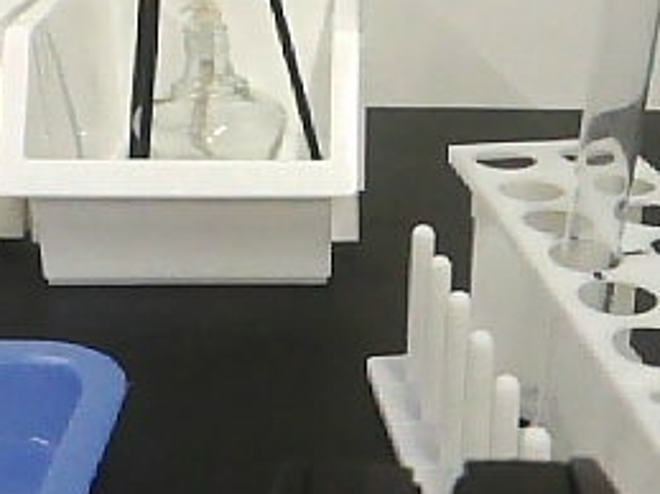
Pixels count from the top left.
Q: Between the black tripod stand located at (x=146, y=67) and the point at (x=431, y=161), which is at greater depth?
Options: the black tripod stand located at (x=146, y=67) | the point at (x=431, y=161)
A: the point at (x=431, y=161)
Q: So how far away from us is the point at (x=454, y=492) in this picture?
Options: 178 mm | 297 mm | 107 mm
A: 107 mm
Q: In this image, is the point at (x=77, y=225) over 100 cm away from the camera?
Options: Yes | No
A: No
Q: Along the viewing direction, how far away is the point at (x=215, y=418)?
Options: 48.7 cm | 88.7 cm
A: 48.7 cm
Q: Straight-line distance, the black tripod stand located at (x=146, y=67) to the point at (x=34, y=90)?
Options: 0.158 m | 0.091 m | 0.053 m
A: 0.053 m
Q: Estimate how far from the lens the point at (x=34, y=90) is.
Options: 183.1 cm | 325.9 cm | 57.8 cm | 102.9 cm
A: 57.8 cm
